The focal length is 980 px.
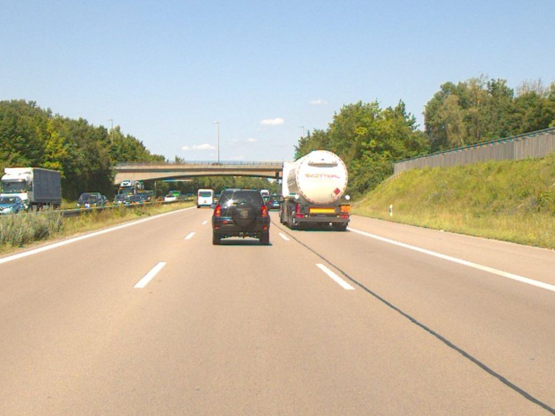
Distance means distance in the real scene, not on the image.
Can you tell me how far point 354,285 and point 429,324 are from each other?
5.08 metres

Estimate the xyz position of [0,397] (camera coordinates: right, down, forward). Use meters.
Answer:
(-2.08, 1.36, 7.37)

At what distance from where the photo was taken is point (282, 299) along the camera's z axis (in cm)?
1451

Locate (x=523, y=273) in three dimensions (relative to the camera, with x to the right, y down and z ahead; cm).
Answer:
(497, 126, 2011)

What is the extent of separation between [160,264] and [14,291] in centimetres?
632

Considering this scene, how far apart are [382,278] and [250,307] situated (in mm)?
5593

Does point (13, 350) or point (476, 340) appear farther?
point (476, 340)

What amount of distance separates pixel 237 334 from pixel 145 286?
5.97 metres

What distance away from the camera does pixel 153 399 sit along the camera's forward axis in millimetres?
7314

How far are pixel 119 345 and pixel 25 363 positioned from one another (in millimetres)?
1406

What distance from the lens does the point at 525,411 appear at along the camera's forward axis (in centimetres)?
717

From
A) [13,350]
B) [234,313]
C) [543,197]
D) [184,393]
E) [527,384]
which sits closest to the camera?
[184,393]

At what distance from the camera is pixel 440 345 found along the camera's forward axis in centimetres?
1022

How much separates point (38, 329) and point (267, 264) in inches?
436

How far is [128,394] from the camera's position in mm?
7572

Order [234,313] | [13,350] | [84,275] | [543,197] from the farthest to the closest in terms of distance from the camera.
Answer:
[543,197] > [84,275] > [234,313] > [13,350]

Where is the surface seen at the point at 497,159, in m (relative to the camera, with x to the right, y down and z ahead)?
(16.02, -3.40, 72.23)

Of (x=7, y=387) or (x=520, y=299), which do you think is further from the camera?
(x=520, y=299)

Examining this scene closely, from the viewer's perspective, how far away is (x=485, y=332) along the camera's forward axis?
11268mm

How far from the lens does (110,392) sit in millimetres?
7580

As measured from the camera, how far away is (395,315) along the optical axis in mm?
12814

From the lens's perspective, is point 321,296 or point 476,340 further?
point 321,296

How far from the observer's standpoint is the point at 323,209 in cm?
4215
